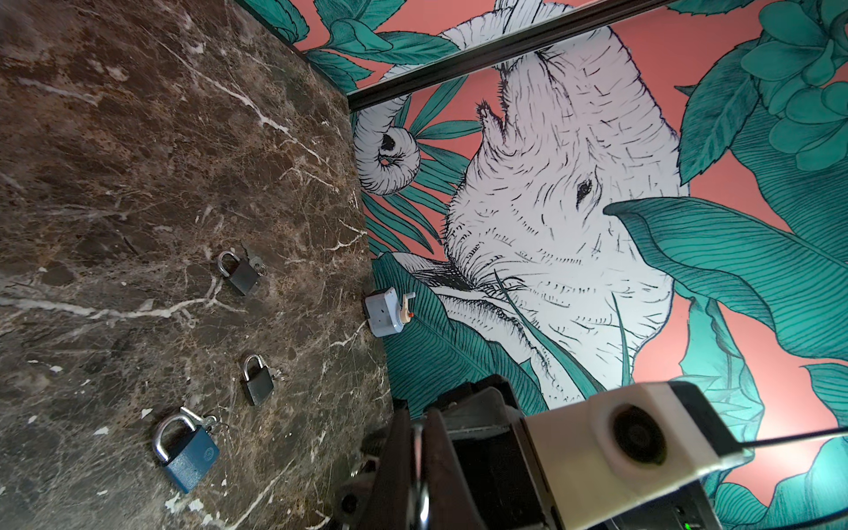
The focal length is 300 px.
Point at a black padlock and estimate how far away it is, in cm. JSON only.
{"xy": [257, 385], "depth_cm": 34.4}
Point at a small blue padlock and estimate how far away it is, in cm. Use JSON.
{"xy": [187, 468], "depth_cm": 26.1}
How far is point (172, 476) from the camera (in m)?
0.25
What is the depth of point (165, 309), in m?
0.28
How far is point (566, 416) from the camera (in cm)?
15.3
